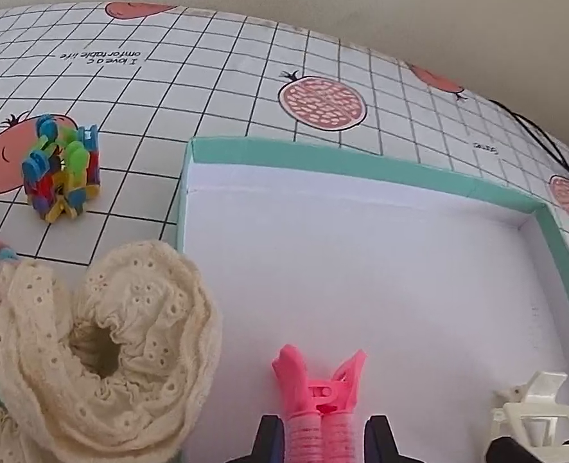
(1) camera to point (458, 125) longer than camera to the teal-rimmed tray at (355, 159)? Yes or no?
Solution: yes
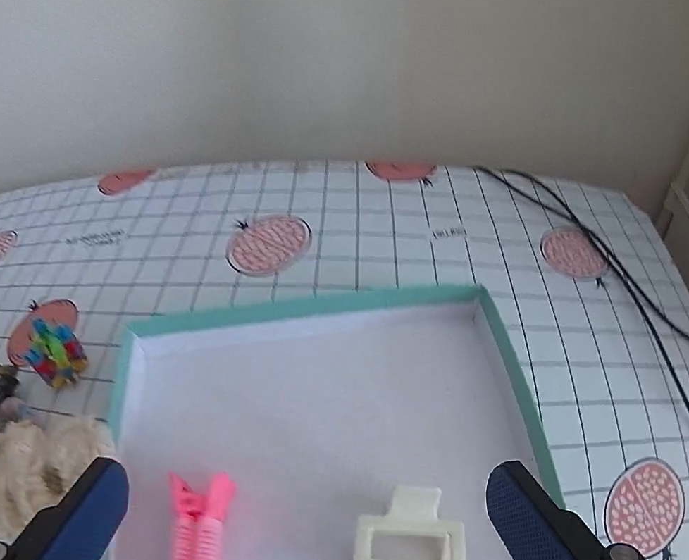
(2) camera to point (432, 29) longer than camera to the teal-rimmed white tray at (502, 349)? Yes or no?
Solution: yes
